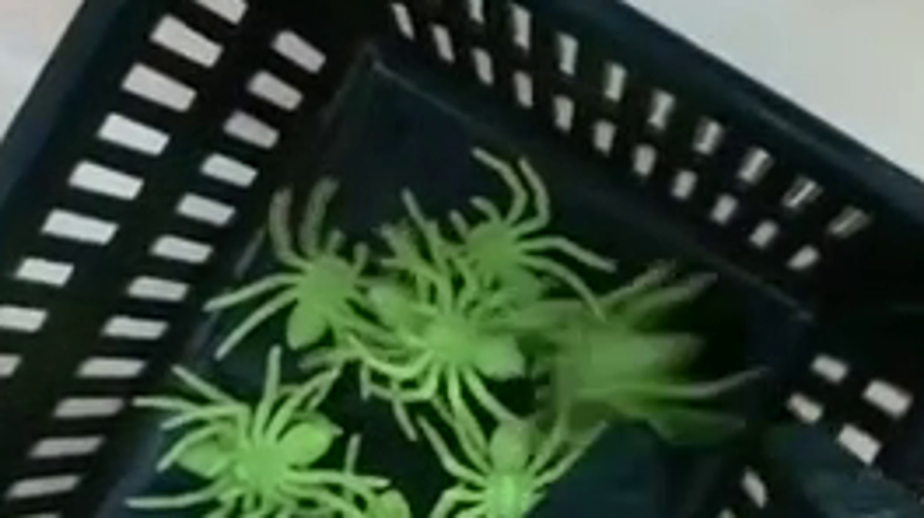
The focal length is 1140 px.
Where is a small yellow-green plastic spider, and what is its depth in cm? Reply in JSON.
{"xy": [250, 446], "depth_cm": 17.7}
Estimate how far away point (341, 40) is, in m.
0.17
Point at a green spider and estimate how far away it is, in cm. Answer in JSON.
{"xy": [309, 288], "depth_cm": 17.8}
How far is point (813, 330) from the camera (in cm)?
17.5
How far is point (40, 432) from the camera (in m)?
0.16
